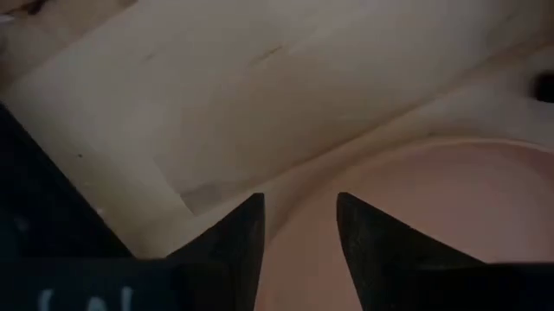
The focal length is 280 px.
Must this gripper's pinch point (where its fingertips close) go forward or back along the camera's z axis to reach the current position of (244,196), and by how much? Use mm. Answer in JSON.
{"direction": "forward", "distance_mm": 30}

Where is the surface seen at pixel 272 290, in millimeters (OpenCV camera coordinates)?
(-4, 72, 151)

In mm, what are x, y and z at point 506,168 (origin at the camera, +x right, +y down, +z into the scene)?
(114, 5, 139)

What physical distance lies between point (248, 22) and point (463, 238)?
153mm

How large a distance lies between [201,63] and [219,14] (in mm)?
21

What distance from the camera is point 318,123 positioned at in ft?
0.427

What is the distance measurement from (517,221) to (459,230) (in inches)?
1.34

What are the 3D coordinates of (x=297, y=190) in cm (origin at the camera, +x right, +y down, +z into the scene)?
(0.9, 1.6, 13.9)

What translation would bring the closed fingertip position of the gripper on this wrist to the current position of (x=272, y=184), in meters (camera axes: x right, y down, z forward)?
(-0.014, -0.006, 0.029)

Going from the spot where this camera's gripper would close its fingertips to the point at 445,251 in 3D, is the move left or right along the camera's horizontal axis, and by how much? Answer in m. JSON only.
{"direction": "right", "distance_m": 0.026}

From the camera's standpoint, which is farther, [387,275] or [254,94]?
[254,94]

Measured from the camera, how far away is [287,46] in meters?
0.117

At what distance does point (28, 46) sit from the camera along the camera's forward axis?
0.109 m

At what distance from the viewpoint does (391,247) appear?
0.065m

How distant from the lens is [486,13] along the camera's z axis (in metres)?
0.119

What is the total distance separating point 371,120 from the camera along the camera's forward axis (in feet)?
0.431

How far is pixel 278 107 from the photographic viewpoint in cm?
12.6

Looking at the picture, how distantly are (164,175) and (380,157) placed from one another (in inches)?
4.06

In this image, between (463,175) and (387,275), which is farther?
(463,175)

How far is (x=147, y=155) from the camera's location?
12.8 centimetres

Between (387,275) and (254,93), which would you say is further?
(254,93)

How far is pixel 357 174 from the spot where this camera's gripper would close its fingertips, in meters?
0.040

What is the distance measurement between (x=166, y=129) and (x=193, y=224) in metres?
0.050

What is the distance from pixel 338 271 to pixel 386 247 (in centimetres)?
9.7

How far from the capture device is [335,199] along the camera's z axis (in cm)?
13.9
